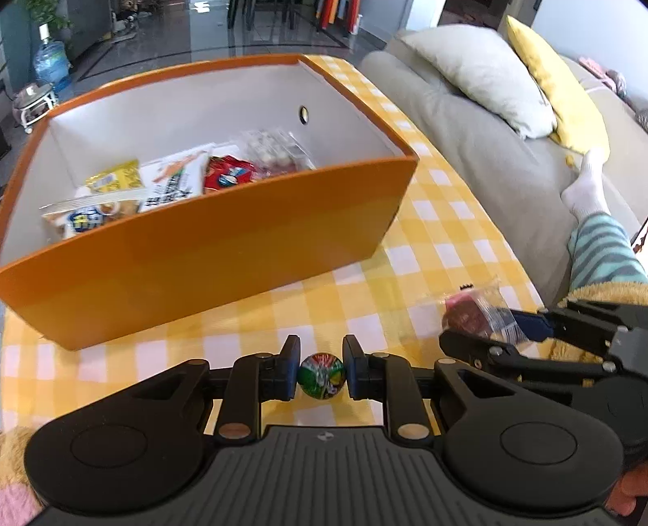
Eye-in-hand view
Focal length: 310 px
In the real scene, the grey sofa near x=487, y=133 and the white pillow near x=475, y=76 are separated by 16.3 cm, point to point.
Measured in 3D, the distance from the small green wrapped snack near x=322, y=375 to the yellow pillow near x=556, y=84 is 91.1 cm.
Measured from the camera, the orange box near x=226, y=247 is 17.6 cm away.
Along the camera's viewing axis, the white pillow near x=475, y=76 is 54.5 cm out.
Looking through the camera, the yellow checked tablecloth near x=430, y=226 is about 31.7 cm away.
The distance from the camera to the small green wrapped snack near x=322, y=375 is 12.8 cm.
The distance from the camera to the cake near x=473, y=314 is 17.9 cm.
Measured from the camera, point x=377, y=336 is 23.7 cm away.
